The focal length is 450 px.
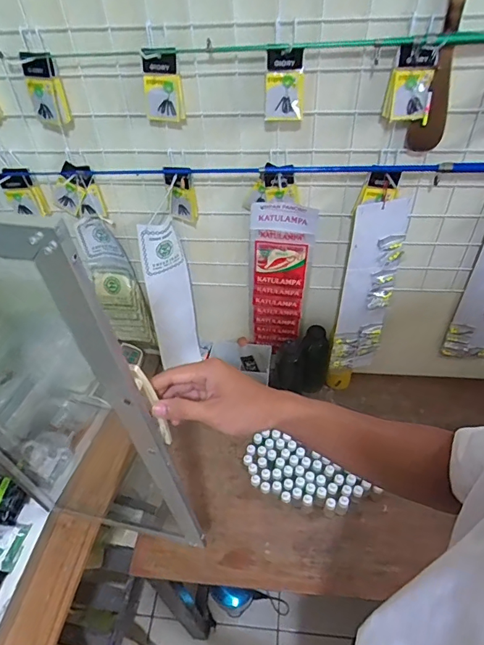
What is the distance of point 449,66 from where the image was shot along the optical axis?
1.876 feet

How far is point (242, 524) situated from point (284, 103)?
746mm

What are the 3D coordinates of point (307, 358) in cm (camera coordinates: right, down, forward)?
(14.4, 8.0, 98.5)

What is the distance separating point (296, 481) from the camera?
88.2 cm

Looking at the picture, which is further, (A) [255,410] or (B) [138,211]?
(B) [138,211]

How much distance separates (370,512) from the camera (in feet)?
2.817

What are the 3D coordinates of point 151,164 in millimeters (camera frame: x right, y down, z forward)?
(-152, -266, 751)

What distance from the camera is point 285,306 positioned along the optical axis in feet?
2.991

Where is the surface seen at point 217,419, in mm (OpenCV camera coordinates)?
(-25, 99, 456)

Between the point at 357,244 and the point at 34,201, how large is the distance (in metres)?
0.569

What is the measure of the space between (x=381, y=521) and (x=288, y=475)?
0.193 metres

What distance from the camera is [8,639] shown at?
675 mm

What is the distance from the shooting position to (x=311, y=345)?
963 millimetres

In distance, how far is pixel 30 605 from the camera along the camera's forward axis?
70.5cm

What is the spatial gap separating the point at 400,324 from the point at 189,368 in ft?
1.911

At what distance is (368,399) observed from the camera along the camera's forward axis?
40.16 inches

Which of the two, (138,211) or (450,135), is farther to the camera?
(138,211)

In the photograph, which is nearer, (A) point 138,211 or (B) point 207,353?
(A) point 138,211

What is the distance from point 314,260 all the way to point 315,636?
114.8 centimetres

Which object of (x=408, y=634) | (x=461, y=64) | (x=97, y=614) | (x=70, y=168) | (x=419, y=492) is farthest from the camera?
(x=97, y=614)

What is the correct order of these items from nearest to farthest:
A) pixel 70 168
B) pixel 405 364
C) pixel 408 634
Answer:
pixel 408 634 → pixel 70 168 → pixel 405 364

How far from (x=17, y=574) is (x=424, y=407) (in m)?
0.863

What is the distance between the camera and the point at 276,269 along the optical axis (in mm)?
846
